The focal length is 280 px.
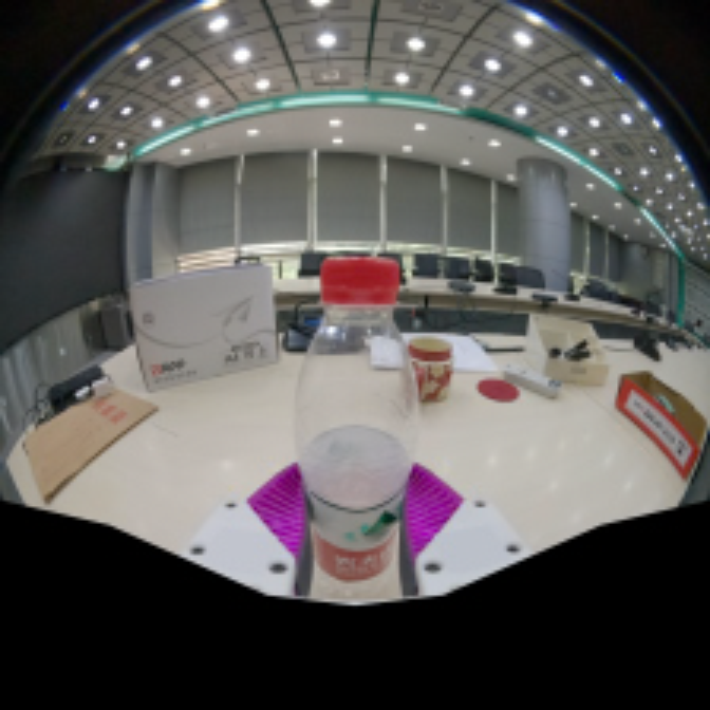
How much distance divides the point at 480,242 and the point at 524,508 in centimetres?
632.7

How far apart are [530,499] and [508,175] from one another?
6.45 m

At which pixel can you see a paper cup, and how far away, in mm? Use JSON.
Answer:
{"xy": [432, 366], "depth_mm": 432}

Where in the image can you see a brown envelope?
[87,432]

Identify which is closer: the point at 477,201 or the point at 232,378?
the point at 232,378

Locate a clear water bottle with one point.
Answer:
[353, 429]

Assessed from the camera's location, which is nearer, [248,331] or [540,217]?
[248,331]

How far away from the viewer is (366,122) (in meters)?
2.86

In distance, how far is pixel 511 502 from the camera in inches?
9.54

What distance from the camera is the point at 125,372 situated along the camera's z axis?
53.0 cm

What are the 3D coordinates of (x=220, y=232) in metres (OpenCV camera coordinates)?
(-2.518, -2.224, 4.313)

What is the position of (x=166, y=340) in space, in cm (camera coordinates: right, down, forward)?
(-37.5, -2.5, 45.1)

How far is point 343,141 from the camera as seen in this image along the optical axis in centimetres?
364.5

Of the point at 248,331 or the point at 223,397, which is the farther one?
the point at 248,331

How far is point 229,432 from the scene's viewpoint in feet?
1.21

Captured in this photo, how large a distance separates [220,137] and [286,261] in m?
2.69

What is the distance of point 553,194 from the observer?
3.00 metres

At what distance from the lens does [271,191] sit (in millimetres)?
4279

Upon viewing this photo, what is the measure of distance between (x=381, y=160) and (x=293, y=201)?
1.93 metres

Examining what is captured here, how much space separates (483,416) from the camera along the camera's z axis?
0.41 meters
